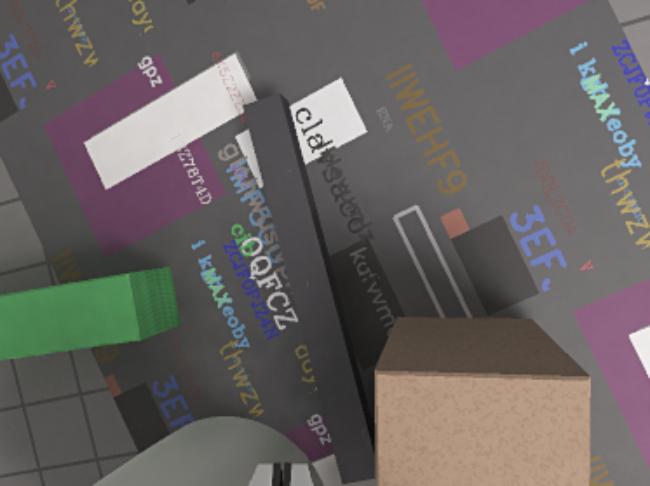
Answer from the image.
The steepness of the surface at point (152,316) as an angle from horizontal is 90 deg.
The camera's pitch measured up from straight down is 12 deg.
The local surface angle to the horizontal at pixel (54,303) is 0 deg.
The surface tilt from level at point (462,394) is 0 deg.
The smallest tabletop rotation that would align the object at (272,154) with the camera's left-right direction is 75 deg.
